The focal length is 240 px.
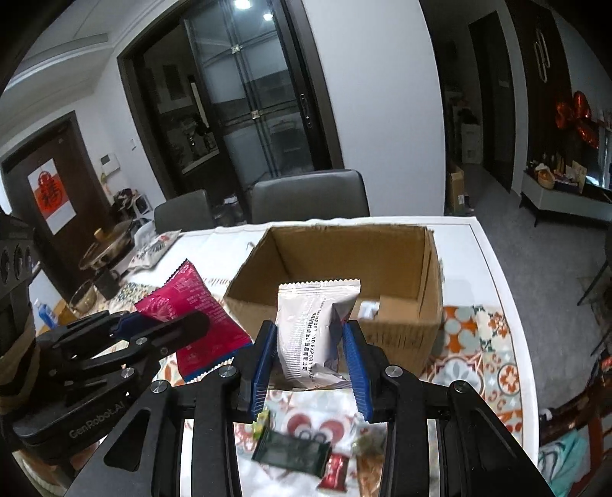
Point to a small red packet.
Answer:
[335, 472]

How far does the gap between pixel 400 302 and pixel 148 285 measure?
0.706 m

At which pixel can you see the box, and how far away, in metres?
(428,337), 0.184 metres

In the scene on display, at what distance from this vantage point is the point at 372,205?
1398 mm

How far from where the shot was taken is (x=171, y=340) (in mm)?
107

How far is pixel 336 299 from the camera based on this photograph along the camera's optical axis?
0.120 metres

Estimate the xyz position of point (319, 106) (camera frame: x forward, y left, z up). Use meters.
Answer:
(1.066, -0.051, 0.847)

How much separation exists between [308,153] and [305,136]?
112 mm

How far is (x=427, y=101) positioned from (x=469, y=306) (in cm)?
111.0

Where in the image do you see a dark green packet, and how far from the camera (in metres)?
(291, 451), 0.214 metres

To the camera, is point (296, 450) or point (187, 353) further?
point (296, 450)

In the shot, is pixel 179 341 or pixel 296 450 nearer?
pixel 179 341

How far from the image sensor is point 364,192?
0.630 m

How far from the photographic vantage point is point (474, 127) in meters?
2.196

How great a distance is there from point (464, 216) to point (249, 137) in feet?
4.941

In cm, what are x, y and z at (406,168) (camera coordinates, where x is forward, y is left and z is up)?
(117.3, -54.5, 53.7)

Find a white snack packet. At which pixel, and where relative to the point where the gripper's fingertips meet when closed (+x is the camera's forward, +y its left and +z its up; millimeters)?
(314,325), offset (-19, -1, 7)

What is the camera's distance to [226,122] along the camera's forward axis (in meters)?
1.336

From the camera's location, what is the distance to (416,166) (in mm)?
1150

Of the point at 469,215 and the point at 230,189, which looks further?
the point at 230,189

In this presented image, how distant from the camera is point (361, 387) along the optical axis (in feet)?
0.240
